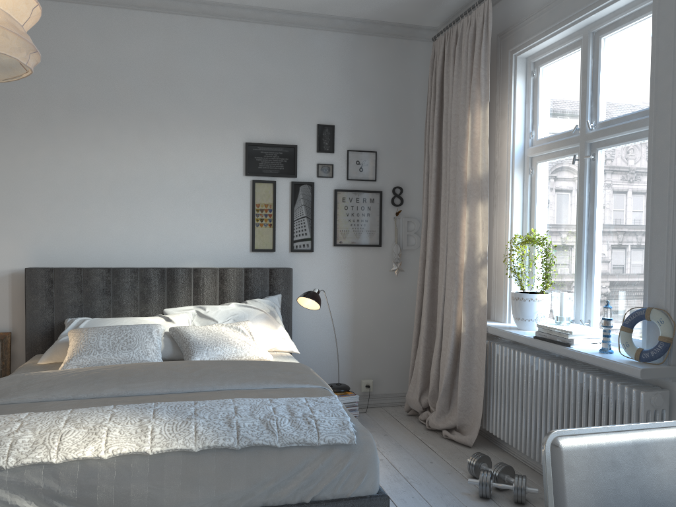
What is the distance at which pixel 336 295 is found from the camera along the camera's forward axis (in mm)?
4306

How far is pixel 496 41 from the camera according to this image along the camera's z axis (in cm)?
365

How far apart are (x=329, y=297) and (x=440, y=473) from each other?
1.58 m

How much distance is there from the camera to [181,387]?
104 inches

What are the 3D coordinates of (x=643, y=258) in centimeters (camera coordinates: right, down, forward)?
(140, -3, 268)

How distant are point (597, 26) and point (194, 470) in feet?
9.00

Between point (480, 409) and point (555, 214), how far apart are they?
1.22 metres

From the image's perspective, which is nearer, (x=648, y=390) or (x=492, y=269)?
(x=648, y=390)

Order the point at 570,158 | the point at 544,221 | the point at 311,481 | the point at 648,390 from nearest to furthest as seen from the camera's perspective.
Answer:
the point at 311,481, the point at 648,390, the point at 570,158, the point at 544,221

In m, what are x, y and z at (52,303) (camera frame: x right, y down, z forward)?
(-1.79, 0.24, 3.66)

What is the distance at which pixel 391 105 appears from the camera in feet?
14.3

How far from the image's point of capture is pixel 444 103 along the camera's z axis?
3874 mm

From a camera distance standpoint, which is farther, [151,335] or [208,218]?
[208,218]

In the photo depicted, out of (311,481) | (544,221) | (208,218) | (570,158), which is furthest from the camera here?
(208,218)

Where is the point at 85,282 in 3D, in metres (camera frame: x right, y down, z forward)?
(-1.60, 0.12, 3.71)

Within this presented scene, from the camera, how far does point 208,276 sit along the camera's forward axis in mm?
3899

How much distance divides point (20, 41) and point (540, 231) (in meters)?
2.93

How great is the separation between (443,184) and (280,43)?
1534 mm

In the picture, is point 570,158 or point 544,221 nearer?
point 570,158

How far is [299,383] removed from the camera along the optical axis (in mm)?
2785

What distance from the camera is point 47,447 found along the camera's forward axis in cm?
185

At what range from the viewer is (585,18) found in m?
2.89

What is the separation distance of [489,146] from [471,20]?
0.78m
